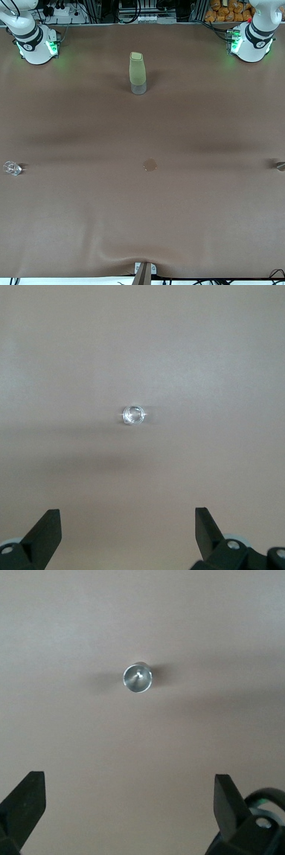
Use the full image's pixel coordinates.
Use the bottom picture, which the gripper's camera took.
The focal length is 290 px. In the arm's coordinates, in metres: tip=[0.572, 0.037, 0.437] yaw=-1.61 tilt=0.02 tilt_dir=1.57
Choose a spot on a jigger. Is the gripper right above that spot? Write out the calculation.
Jigger: at (138, 677)
Where the gripper would land: (147, 690)
Gap right in the image ≈ -0.014 m
Gap up in the image ≈ 0.036 m
Image right, in the arm's axes = (cos(yaw), sin(yaw)) = (cos(-1.61), sin(-1.61)) = (-0.039, -0.999)
Image up, in the arm's axes = (-sin(yaw), cos(yaw)) = (0.999, -0.039)
Move = gap right × image right + gap up × image up = -0.014 × (-0.039, -0.999) + 0.036 × (0.999, -0.039) = (0.037, 0.013) m
New position = tip + move = (0.572, 0.037) + (0.037, 0.013) = (0.609, 0.050) m
Distance to move = √(0.037² + 0.013²) = 0.039 m
Lined up (within 0.02 m)? 0.039 ≥ 0.02, so no
